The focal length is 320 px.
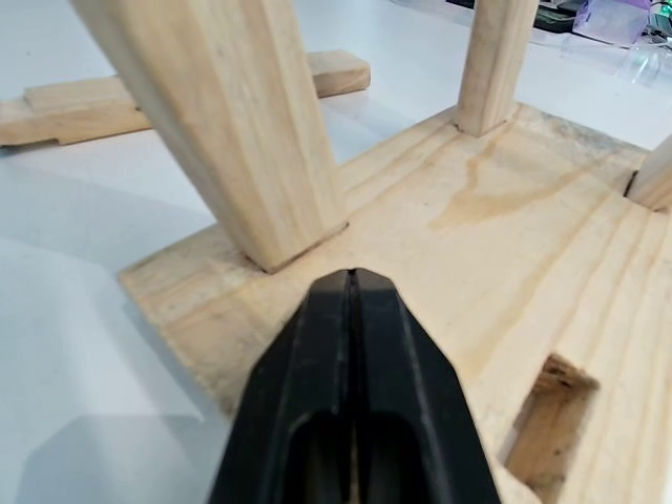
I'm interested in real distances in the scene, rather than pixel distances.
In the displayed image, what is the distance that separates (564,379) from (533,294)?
0.027 metres

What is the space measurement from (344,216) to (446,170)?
0.064 metres

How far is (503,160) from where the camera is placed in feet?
0.528

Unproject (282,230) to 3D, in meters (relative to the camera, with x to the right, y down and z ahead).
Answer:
(-0.018, -0.012, 0.101)

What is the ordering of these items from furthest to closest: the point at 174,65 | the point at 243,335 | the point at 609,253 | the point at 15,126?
the point at 15,126, the point at 609,253, the point at 243,335, the point at 174,65

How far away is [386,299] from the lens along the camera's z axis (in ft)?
0.249

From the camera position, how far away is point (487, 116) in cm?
17.2

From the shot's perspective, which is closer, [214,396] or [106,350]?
[214,396]

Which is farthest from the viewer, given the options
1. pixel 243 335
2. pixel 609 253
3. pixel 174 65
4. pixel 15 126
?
pixel 15 126

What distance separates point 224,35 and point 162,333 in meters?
0.075

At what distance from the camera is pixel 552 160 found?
164mm

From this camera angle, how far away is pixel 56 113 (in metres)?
0.175

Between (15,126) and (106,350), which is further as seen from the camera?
(15,126)

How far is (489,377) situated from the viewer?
0.090 metres

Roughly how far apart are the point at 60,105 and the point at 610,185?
0.296m

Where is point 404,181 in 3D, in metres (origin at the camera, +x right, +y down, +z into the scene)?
(0.029, -0.040, 0.145)

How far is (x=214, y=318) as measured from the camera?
92mm

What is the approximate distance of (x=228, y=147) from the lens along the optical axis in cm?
7.8

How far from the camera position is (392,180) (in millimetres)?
145

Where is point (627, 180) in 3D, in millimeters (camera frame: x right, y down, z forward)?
(144, -44, 158)

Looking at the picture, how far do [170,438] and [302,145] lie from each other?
9.5cm

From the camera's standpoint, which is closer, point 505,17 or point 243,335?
point 243,335

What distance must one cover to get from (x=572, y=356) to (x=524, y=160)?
0.356ft
